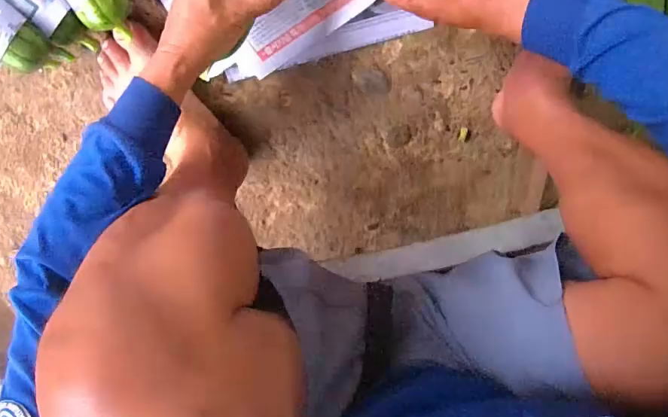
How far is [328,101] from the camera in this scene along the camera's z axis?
56.9cm

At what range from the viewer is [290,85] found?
1.794 feet

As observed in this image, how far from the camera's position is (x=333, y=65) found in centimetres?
53.5

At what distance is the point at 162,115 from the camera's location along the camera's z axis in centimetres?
36.3

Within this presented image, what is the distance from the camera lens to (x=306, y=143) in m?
0.609

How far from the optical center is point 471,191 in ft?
2.325

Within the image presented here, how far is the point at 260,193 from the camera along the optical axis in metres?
0.664

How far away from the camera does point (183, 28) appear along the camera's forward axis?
1.182ft

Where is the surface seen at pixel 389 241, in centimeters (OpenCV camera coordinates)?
(9.0, 5.5, 75.4)

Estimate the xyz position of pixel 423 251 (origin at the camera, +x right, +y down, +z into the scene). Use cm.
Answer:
(10.8, 5.3, 55.6)

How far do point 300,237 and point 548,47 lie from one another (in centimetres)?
50.0

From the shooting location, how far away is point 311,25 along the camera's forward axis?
48.6cm

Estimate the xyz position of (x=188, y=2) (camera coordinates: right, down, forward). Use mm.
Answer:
(-129, -179, 365)
